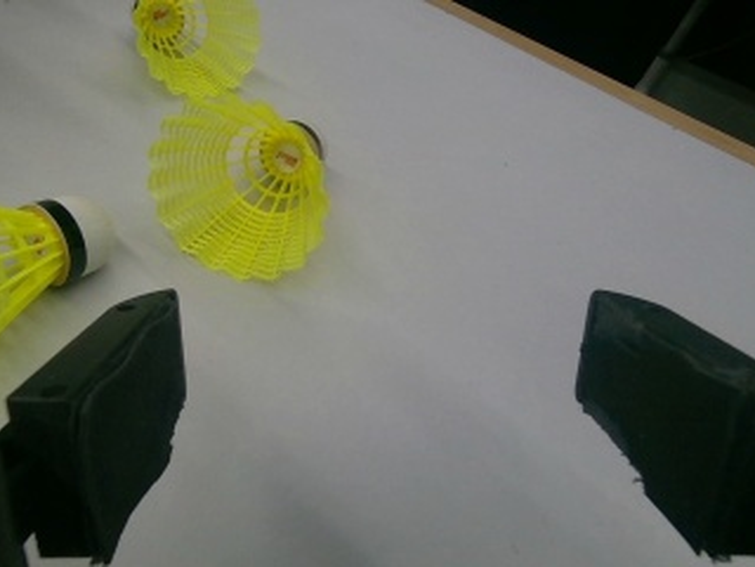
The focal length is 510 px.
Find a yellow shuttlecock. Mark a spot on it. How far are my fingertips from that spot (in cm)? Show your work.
Where the fingertips would meet: pixel (379, 313), depth: about 11.2 cm
Yellow shuttlecock: pixel (237, 190), depth: about 20.4 cm
Ahead = object depth - fingertip depth = 20.4 - 11.2 = 9.2 cm
Right of the fingertips: about -4.9 cm
Down from the fingertips: about -4.4 cm
Total distance = sqrt(ahead^2 + right^2 + down^2) = sqrt(9.2^2 + (-4.9)^2 + (-4.4)^2) = 11.3 cm
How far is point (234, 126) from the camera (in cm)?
18.6
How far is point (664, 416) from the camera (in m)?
0.075
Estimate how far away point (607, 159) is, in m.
0.311
